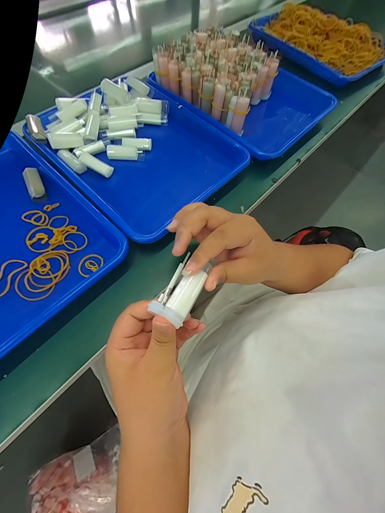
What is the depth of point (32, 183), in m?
0.311
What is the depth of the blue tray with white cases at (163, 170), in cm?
35.5
